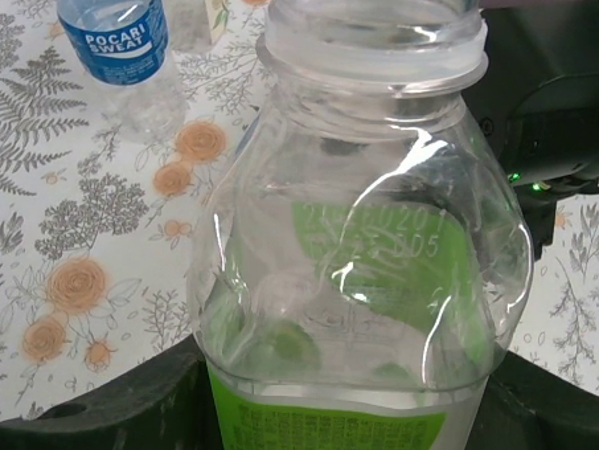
<question>I need to know if the spot at [565, 233] is closer than 200 millimeters to the camera. (Y/N)</question>
<answer>N</answer>
<question>Could you check if the spot at [413, 233] is closer to the camera than 200 millimeters? (Y/N)</question>
<answer>Y</answer>
<question>is the spot at [270, 305] closer than 200 millimeters to the camera
(Y/N)</question>
<answer>Y</answer>
<question>depth of the spot at [320, 52]
I need it in mm.</question>
<answer>about 76 millimeters</answer>
